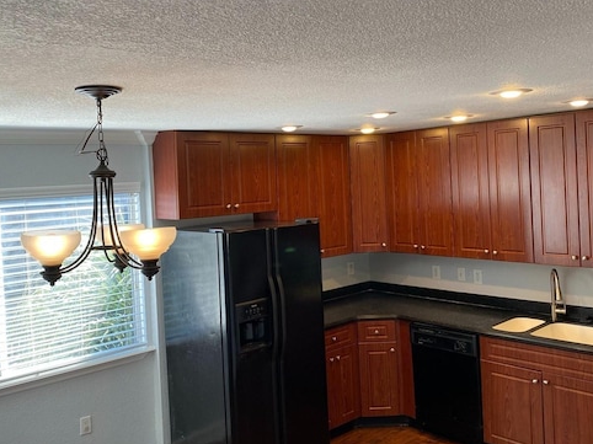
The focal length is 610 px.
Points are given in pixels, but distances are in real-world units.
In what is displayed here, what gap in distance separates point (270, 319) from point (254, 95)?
5.81 feet

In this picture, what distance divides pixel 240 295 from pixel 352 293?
1.85 m

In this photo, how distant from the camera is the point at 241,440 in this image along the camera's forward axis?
369 cm

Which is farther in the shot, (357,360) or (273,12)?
(357,360)

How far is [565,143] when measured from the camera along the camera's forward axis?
365 centimetres

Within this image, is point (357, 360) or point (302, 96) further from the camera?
point (357, 360)

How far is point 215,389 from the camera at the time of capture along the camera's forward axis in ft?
12.2

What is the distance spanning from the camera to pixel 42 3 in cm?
115

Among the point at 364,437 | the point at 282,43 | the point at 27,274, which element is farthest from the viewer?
the point at 364,437

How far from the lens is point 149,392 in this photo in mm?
4215

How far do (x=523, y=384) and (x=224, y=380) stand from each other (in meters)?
1.83

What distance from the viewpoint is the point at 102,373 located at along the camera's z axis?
4000mm

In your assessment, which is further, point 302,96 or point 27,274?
point 27,274

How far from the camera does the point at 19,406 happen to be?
367 centimetres

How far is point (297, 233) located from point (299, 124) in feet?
2.27

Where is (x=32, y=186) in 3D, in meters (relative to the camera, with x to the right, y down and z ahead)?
(-1.53, -0.21, 3.62)

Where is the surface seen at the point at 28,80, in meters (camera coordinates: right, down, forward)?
(-0.83, -0.44, 1.91)

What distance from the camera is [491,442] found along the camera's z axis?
3.94 m

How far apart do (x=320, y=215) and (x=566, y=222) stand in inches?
69.6

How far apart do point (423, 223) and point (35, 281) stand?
8.79 feet

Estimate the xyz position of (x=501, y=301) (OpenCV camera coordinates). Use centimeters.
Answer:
(152, 60, 446)

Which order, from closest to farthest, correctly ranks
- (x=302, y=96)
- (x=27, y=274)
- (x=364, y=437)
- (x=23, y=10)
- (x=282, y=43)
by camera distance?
(x=23, y=10) < (x=282, y=43) < (x=302, y=96) < (x=27, y=274) < (x=364, y=437)

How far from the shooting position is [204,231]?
147 inches
